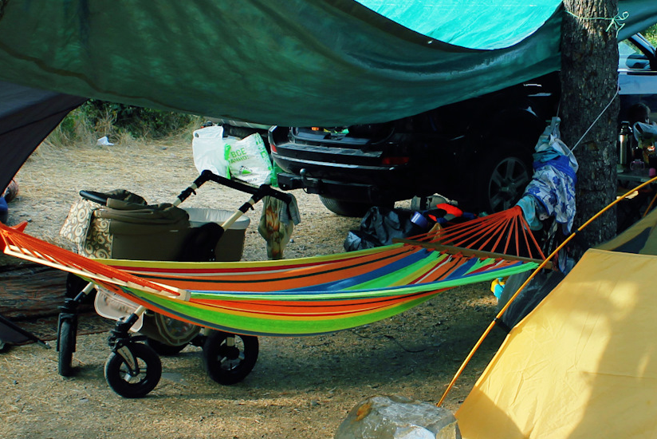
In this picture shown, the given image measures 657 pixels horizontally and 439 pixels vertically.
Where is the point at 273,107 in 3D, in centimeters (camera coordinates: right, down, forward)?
(-23, -48, 430)

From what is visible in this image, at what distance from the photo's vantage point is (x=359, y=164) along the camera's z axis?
6290 millimetres

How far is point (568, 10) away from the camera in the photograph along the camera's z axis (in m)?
4.89

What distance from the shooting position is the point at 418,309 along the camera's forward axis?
628cm

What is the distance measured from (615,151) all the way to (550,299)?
5.49 ft

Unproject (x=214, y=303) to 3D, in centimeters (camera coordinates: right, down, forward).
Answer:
(-41, 31, 374)

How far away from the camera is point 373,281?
4.23 meters

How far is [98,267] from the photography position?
3.78m

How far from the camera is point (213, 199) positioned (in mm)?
8600

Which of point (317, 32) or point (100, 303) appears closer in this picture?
point (317, 32)

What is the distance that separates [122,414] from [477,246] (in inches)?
69.0

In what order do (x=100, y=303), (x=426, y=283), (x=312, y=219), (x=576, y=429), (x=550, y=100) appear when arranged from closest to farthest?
1. (x=576, y=429)
2. (x=426, y=283)
3. (x=100, y=303)
4. (x=550, y=100)
5. (x=312, y=219)

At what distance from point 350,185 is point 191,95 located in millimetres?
2402

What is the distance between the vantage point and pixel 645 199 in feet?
20.2

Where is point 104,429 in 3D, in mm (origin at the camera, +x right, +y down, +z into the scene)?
(-940, 890, 4406)

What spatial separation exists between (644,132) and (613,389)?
15.2 feet

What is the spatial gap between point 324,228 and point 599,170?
326 centimetres

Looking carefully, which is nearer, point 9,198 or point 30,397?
point 30,397

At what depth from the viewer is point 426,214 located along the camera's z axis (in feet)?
17.0

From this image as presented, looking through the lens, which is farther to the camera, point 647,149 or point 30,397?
point 647,149

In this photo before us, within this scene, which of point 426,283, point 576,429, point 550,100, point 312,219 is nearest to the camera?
point 576,429

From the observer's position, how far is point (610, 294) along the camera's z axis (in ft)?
11.8

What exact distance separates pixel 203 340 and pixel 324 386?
0.62 m
